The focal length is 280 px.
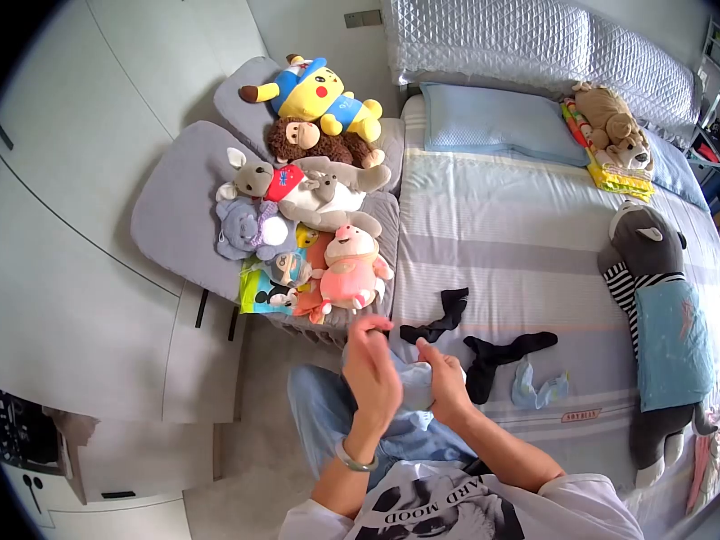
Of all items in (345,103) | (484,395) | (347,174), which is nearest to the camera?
(484,395)

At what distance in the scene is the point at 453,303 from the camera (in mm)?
655

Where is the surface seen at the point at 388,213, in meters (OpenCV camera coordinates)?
(0.081, -0.166, 0.797)

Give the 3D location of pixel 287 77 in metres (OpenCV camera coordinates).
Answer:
(-0.253, -0.637, 0.734)

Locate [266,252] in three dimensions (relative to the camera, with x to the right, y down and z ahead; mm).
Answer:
(-221, -43, 629)

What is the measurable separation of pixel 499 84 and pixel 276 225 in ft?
3.639

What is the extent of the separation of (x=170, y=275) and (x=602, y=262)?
4.467 ft

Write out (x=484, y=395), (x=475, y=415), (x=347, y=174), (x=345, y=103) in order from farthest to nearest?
(x=345, y=103)
(x=347, y=174)
(x=484, y=395)
(x=475, y=415)

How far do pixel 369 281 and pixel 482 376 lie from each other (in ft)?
1.112

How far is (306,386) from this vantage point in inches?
23.87

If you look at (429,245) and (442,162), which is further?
(442,162)

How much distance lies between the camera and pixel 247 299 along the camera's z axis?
63.6cm

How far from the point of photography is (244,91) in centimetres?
68.5

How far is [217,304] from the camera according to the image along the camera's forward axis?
3.202 feet

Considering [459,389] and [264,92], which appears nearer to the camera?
[459,389]

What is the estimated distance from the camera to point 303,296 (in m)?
0.694

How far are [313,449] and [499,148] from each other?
1.126 m

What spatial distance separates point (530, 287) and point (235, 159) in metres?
0.815

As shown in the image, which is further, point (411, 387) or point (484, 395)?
point (484, 395)

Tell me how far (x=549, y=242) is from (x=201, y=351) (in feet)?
3.991

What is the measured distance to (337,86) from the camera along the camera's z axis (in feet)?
2.699

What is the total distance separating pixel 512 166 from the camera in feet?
2.746

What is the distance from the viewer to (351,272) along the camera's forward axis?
622mm
